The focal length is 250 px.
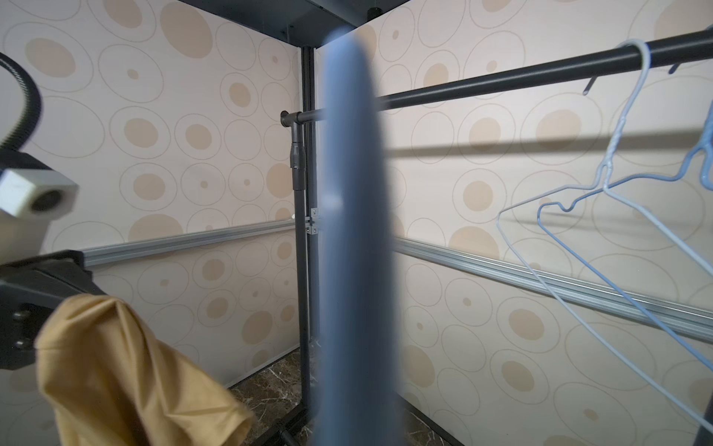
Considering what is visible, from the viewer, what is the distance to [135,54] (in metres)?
0.53

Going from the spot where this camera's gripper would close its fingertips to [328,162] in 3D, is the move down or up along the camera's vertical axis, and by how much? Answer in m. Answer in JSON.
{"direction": "up", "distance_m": 0.064}

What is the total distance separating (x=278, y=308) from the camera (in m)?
0.88

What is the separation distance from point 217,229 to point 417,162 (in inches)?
22.20

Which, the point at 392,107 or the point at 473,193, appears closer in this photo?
the point at 392,107

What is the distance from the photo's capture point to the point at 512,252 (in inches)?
18.88

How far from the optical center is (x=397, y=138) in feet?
2.04

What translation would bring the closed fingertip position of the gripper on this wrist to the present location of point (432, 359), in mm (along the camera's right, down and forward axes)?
(198, 284, 552)

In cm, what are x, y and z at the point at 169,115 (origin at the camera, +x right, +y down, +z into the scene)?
(-43.6, -23.2, 58.3)

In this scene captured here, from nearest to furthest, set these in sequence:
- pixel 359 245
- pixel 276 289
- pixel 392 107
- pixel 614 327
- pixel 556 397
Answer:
pixel 359 245 → pixel 392 107 → pixel 614 327 → pixel 556 397 → pixel 276 289

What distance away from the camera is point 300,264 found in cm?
56.0

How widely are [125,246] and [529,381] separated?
2.899ft

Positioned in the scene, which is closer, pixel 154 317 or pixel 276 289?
pixel 154 317

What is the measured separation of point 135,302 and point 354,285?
75.8 centimetres

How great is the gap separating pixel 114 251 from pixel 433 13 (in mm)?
821

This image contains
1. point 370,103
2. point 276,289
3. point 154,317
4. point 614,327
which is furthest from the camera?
point 276,289

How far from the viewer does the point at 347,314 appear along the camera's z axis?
6.5 cm

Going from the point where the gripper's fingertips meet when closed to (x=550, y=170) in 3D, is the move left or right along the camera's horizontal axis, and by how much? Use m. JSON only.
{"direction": "right", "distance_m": 0.328}

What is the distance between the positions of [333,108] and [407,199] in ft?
1.88

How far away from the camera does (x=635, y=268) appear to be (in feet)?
1.21

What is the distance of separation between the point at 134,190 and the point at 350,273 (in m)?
0.70

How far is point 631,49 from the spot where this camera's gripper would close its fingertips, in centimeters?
30.6

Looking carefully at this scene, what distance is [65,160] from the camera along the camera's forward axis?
479mm

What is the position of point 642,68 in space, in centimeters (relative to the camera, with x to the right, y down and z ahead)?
(22.3, -11.1, 19.3)

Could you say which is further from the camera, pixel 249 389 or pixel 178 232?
pixel 178 232

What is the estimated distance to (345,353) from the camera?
6.7 centimetres

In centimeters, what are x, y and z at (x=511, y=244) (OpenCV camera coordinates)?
(29.9, 4.1, 47.7)
